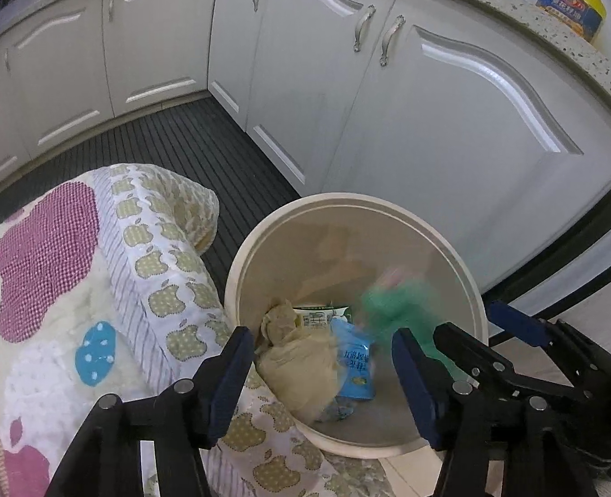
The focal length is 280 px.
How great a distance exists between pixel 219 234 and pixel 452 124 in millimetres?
643

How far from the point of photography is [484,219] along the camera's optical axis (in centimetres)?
38.0

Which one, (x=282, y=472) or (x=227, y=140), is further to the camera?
(x=227, y=140)

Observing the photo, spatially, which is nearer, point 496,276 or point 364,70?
point 496,276

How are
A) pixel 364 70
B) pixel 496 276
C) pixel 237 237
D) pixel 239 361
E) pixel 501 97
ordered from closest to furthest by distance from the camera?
pixel 239 361
pixel 501 97
pixel 496 276
pixel 364 70
pixel 237 237

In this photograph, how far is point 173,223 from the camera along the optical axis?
175mm

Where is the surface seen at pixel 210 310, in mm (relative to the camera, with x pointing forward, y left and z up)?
(143, 53, -33)

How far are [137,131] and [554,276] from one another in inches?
55.13

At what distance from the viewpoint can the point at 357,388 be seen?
15.26 inches

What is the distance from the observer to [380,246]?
0.35 m

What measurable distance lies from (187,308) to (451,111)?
43.6 cm

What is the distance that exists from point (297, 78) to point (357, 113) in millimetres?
225

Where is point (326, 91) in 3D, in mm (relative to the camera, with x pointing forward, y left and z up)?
(556, -43, 357)

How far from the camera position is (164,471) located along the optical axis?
0.135 ft

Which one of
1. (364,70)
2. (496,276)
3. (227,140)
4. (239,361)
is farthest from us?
(227,140)

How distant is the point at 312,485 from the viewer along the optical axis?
0.10 metres

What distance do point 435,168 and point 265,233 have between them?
33.2 centimetres

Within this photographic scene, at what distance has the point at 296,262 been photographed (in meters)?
0.35

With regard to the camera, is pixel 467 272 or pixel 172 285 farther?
pixel 467 272

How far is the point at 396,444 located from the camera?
0.551ft

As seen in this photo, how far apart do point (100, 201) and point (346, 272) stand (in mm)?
333

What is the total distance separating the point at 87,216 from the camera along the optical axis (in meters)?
0.15

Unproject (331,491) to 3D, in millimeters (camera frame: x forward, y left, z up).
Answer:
(97, -11, -120)
